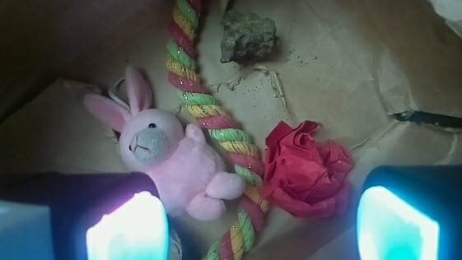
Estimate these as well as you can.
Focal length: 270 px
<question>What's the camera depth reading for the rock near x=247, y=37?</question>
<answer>0.165 metres</answer>
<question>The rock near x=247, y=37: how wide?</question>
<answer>0.035 metres</answer>
